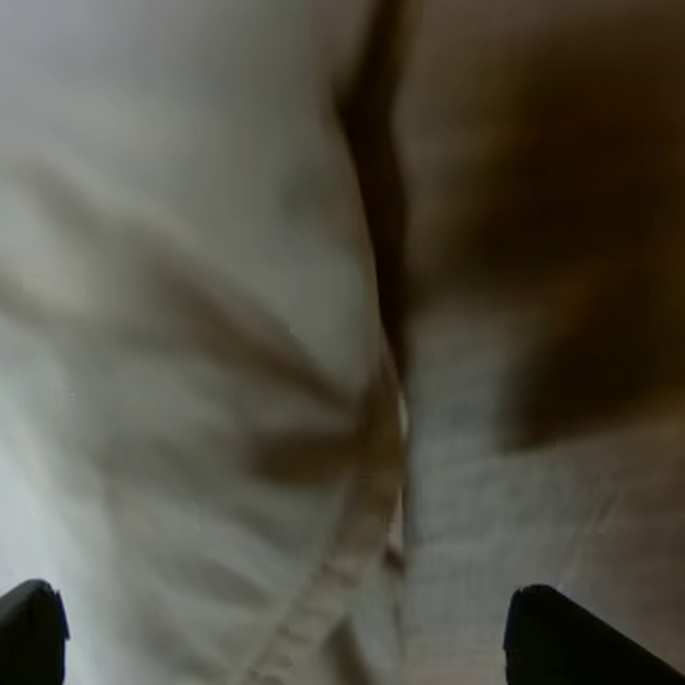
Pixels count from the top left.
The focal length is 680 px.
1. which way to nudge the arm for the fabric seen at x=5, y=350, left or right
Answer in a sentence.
To bring the tool in line with the fabric seen at x=5, y=350, nudge it left.
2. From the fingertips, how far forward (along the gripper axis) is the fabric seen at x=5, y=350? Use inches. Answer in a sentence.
To be level with the fabric seen at x=5, y=350, the gripper must still advance 1.8 inches.
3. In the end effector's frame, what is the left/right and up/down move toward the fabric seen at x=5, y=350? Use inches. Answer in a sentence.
The in-plane displacement from the gripper axis to the fabric seen at x=5, y=350 amounts to 2.1 inches to the left and 0.9 inches up.
